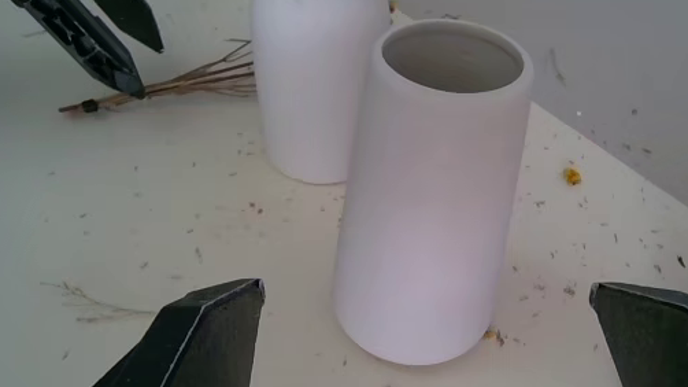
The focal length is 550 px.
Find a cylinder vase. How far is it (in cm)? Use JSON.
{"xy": [428, 190], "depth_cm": 19.9}
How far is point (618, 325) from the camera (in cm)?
9.6
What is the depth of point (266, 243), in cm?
31.2
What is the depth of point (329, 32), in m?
0.278
